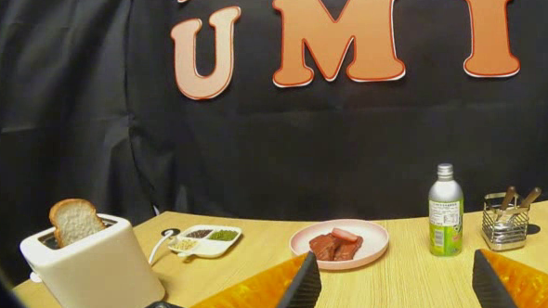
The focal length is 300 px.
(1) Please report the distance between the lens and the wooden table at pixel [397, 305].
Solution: 36.4 centimetres.
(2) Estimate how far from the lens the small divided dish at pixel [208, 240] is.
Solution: 67.1 centimetres.
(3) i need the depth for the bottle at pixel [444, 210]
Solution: 43.9 centimetres.
